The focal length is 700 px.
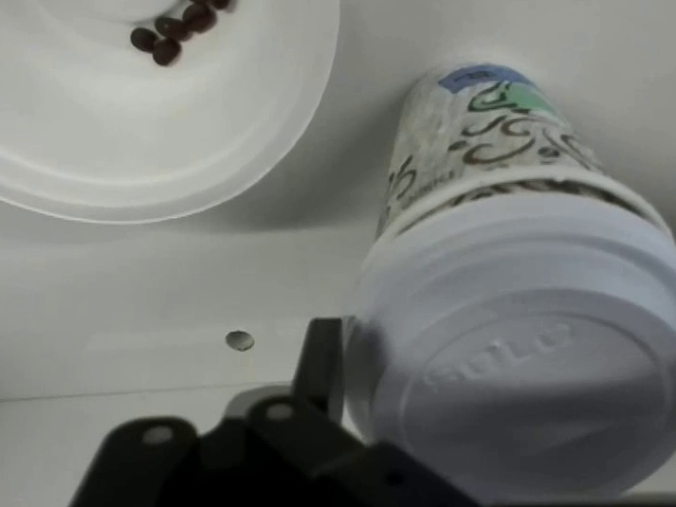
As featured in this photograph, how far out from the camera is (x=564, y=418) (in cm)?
14.8

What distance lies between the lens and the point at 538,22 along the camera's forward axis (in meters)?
0.248

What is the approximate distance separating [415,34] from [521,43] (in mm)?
40

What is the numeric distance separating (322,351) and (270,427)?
31 millimetres

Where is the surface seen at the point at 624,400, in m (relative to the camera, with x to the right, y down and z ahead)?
(0.061, 0.032, 0.144)

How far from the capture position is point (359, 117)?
27.6 cm

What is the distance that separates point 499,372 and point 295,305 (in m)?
0.200

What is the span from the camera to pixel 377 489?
90 millimetres

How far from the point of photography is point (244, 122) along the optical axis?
236mm

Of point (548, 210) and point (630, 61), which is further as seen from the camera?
point (630, 61)

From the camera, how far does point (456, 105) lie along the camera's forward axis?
0.211 metres

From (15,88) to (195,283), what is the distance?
0.117 metres

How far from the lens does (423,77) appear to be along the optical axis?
0.262 m

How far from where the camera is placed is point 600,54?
25.4 centimetres

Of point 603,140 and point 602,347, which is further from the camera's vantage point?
point 603,140

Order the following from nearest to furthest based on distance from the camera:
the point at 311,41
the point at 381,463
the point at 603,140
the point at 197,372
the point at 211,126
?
the point at 381,463
the point at 311,41
the point at 211,126
the point at 603,140
the point at 197,372

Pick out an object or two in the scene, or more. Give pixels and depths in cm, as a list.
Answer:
- short white paper cup (486, 136): 17.6 cm
- small round white plastic lid (535, 403): 14.6 cm

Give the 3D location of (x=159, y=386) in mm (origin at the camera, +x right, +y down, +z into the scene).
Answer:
(-93, 70, 374)
